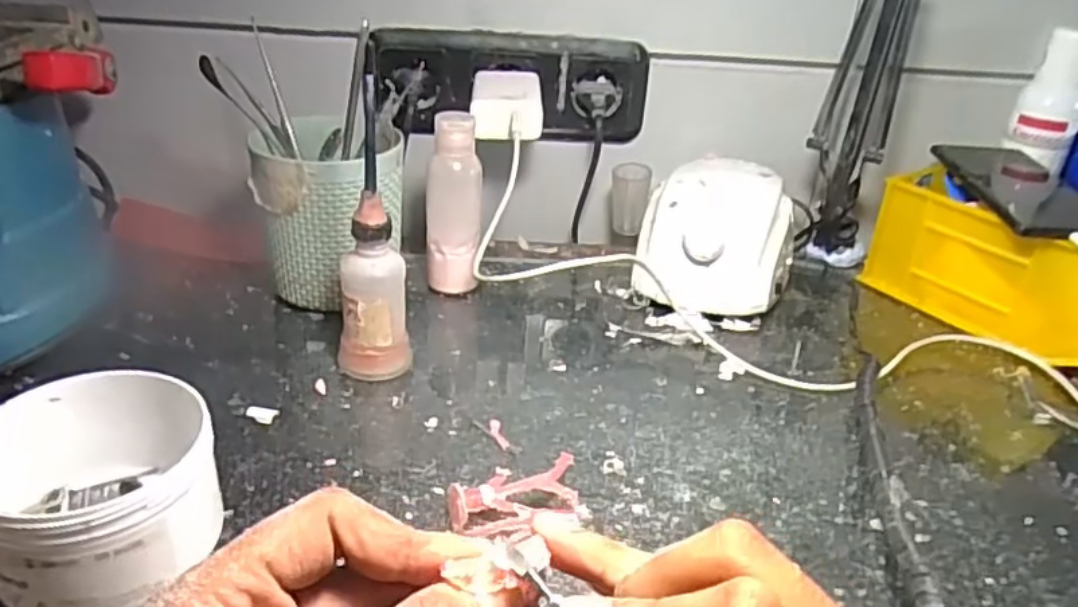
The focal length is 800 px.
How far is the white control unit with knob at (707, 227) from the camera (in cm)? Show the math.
Edge pixels: (637, 241), (793, 240)
Physical span ~ 11.6 cm
Apparent span = sqrt((793 - 637)**2 + (241 - 240)**2) = 156 px
Depth = focal length * physical span / apparent span = 800 * 11.6 / 156 = 59.5 cm
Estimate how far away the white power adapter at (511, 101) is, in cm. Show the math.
Edge pixels: (469, 106), (542, 106)
Physical span ~ 5.4 cm
Apparent span = 542 - 469 = 73 px
Depth = focal length * physical span / apparent span = 800 * 5.4 / 73 = 59.2 cm
